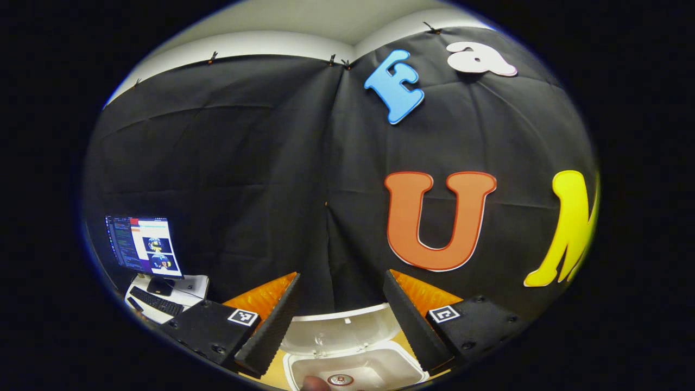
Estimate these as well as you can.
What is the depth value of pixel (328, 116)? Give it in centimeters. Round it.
66 centimeters
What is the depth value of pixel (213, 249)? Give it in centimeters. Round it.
55 centimeters
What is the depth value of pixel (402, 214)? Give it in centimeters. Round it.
46 centimeters
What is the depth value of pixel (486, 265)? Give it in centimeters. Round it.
27 centimeters
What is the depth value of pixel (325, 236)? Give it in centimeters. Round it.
68 centimeters
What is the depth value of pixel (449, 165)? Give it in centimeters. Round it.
36 centimeters
